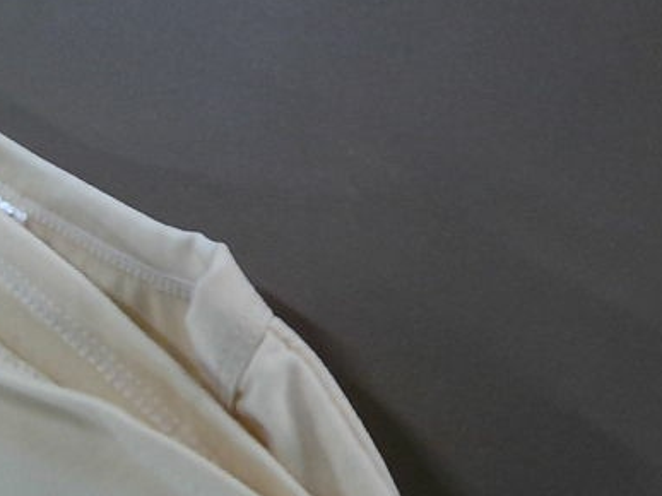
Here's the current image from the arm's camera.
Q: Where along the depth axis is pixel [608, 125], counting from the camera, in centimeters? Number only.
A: 19.5
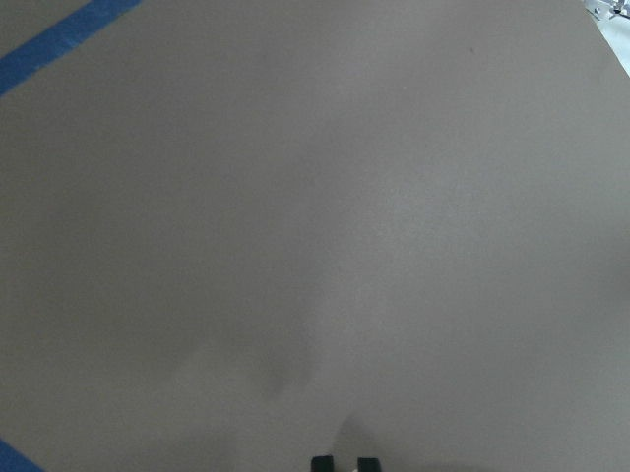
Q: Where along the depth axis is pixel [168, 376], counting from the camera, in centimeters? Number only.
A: 17.1
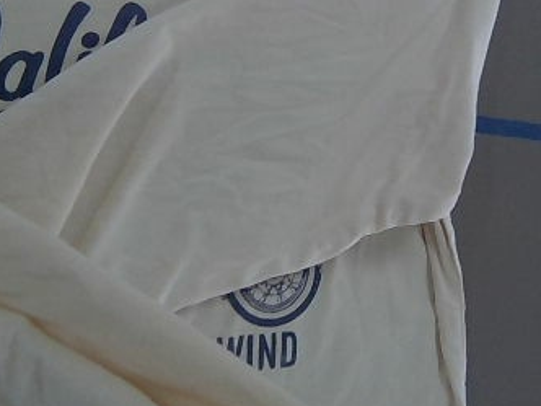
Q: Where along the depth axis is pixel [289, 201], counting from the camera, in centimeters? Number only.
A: 36.5
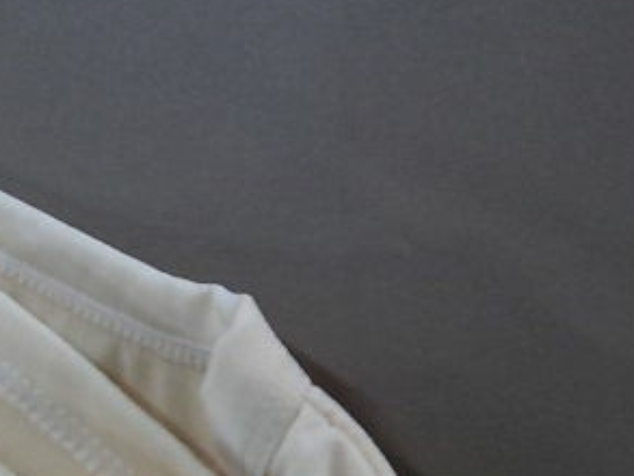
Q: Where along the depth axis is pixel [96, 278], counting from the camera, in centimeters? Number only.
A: 21.5
